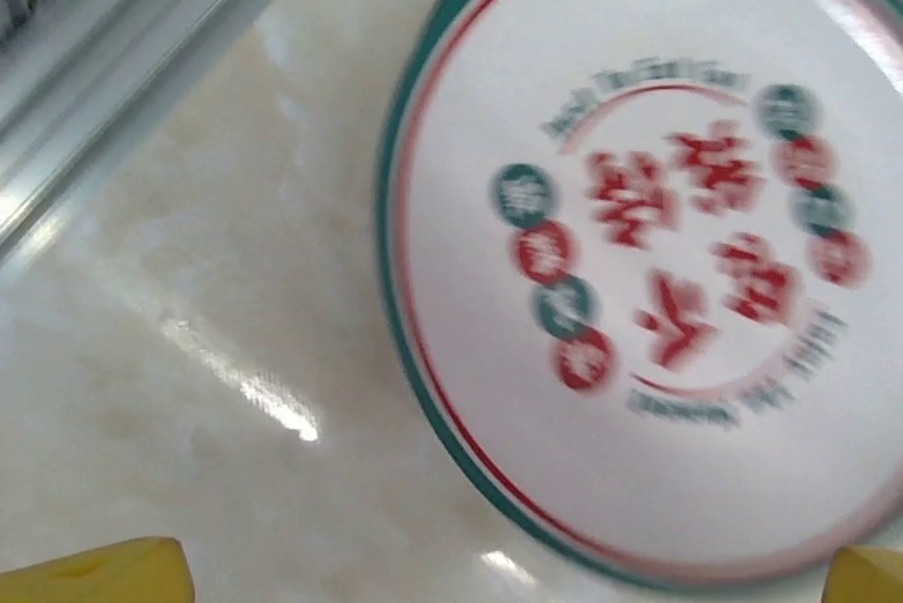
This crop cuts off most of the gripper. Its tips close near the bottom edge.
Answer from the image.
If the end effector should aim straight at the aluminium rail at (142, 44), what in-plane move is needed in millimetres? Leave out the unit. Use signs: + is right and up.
(-103, 69)
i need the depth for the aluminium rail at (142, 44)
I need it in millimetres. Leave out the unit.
177
